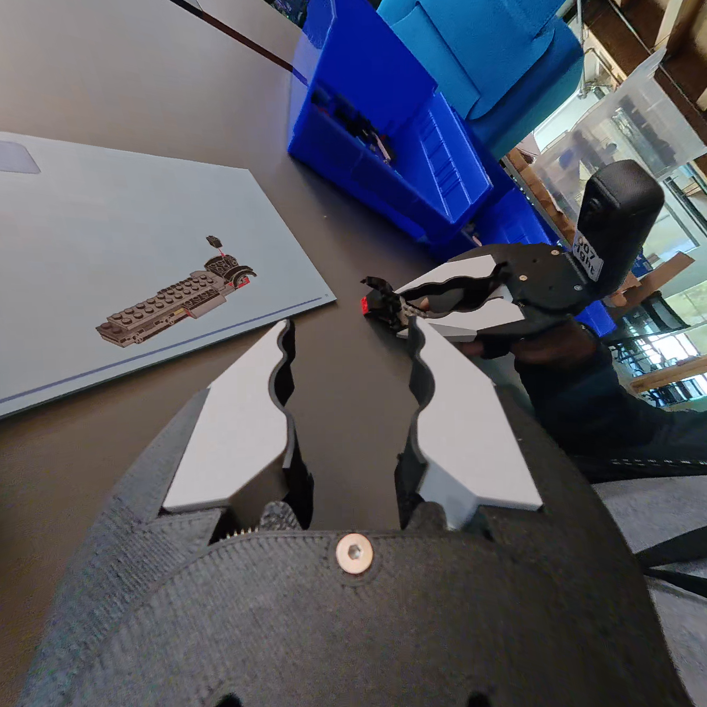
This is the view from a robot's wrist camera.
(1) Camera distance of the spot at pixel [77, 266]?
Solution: ~12.9 cm.
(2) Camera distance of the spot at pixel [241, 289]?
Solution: ~17.9 cm.
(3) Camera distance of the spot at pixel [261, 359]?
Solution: ~10.4 cm.
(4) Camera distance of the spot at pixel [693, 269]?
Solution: ~489.2 cm.
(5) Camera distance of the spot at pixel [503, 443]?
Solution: ~7.4 cm.
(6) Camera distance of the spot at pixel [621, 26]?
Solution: ~483.9 cm.
